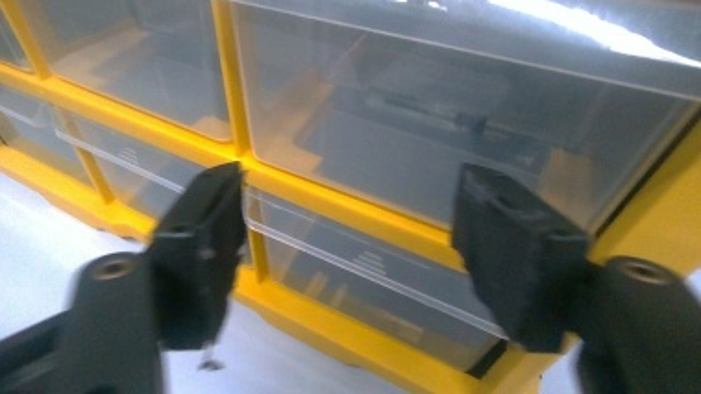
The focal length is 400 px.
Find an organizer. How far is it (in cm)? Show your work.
Location: (430, 65)
Opposite edges: (242, 75), (692, 112)
Apparent size = √((692 - 242)² + (112 - 75)²) = 452 px
Real size ≈ 11.3 cm
Distance = focal length · real size / apparent size = 400 · 11.3 / 452 = 10.0 cm
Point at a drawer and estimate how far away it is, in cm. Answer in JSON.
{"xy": [418, 285], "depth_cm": 14.5}
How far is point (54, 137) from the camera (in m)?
0.255
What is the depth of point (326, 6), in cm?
9.4
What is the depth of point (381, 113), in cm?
11.6
